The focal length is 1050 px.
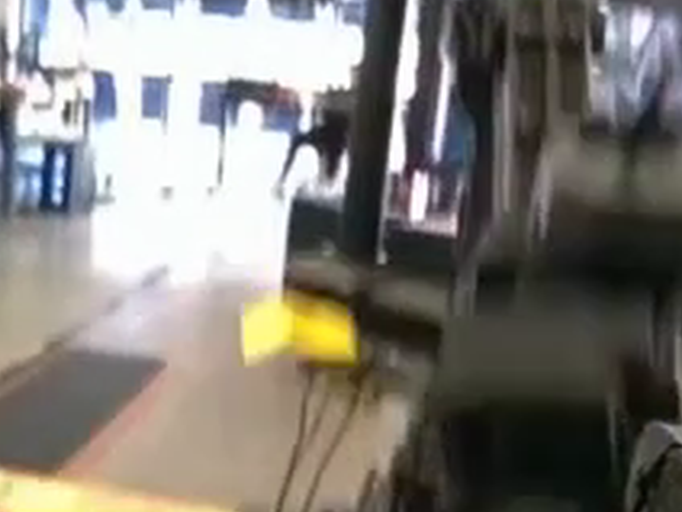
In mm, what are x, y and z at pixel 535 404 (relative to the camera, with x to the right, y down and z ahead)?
(52, 41, 295)

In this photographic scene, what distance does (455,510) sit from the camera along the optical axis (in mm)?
312

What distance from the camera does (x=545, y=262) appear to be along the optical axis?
33.9 centimetres

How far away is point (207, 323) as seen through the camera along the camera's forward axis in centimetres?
460.7

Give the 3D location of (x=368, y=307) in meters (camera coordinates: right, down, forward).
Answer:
(0.023, 0.052, 1.047)

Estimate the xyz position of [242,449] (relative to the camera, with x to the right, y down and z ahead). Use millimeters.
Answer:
(-308, 594, 3170)

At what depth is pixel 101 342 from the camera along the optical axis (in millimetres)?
4141

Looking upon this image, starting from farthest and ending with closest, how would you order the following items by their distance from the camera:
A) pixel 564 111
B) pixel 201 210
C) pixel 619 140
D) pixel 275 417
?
pixel 201 210 > pixel 275 417 > pixel 564 111 > pixel 619 140

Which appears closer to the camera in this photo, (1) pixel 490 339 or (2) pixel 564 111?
(1) pixel 490 339

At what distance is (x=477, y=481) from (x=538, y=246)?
0.077 metres

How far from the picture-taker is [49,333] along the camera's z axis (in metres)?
4.161

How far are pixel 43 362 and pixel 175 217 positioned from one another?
203.1 cm

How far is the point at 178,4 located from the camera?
5577 mm

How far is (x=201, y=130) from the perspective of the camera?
568.1 cm

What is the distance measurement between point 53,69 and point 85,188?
0.657 meters

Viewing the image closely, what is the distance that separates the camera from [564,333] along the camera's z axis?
30.1 centimetres

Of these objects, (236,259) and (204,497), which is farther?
(236,259)

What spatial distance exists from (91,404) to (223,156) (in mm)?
2544

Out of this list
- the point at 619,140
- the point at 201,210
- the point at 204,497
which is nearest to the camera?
the point at 619,140

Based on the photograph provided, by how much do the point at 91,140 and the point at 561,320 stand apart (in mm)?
5506

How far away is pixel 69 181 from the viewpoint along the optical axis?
559.3 centimetres

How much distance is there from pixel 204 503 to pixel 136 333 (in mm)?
1656

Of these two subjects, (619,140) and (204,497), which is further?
(204,497)
